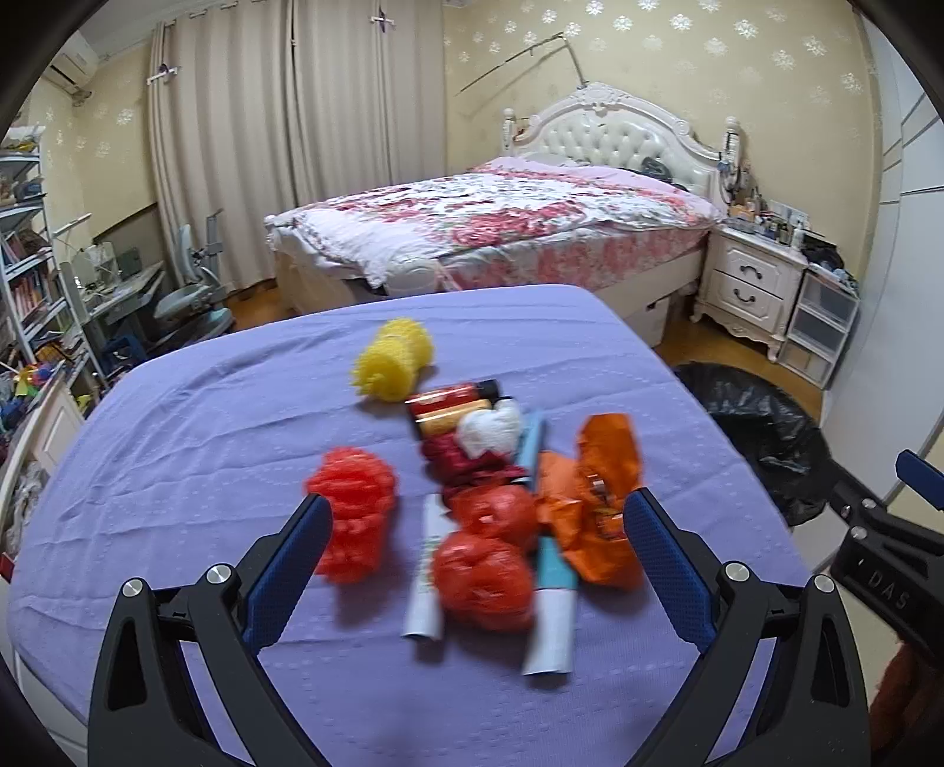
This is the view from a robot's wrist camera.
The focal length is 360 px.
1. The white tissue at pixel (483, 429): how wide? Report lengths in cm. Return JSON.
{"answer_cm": 2.9}
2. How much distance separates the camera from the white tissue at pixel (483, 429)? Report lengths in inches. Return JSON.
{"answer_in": 8.2}
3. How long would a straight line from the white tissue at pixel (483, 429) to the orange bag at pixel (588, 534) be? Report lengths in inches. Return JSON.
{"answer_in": 3.3}
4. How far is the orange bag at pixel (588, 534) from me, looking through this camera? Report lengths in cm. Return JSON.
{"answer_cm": 15.9}
